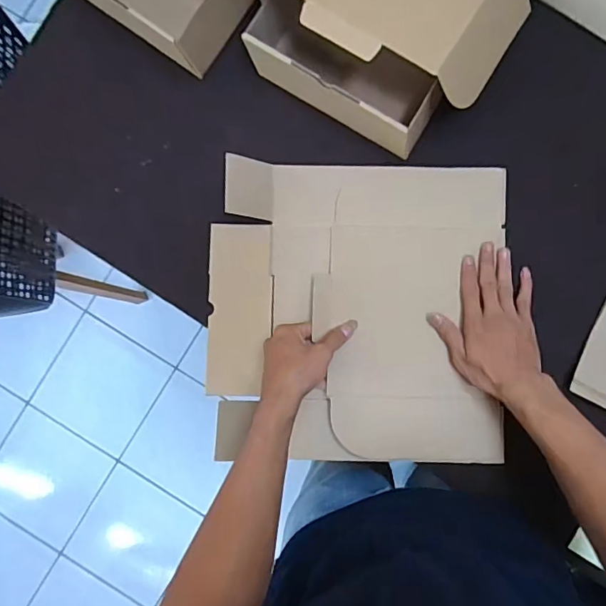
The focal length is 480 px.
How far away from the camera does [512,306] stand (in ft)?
1.71

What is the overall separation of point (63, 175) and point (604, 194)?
64.0 centimetres

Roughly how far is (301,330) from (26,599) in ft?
4.83

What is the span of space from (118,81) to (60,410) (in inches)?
45.97

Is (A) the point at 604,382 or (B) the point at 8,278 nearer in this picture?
(A) the point at 604,382

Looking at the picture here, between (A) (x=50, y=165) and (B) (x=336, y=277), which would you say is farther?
(A) (x=50, y=165)

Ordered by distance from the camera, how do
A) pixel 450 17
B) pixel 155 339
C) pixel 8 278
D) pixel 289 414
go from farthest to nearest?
1. pixel 155 339
2. pixel 8 278
3. pixel 450 17
4. pixel 289 414

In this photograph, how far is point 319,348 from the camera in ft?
1.66

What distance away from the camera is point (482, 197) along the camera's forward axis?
558 mm

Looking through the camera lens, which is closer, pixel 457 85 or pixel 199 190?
pixel 457 85

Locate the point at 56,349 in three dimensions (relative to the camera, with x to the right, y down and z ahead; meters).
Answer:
(-0.683, 0.141, 1.509)

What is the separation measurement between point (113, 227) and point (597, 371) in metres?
0.60

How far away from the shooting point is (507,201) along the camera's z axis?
0.55 m

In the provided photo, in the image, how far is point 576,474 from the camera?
0.37 metres

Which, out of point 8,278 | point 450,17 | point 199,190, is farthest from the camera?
point 8,278

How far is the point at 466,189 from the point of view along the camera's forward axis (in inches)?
22.13

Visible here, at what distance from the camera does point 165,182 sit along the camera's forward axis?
2.075ft

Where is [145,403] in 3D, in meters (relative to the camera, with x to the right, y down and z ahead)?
(-0.438, 0.293, 1.466)

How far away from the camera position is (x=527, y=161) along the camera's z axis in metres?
0.54

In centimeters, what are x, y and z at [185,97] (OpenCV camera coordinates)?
(-13.5, -24.5, 63.5)

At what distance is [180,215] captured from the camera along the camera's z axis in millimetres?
623

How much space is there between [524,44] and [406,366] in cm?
40.2

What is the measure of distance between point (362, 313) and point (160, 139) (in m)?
0.32
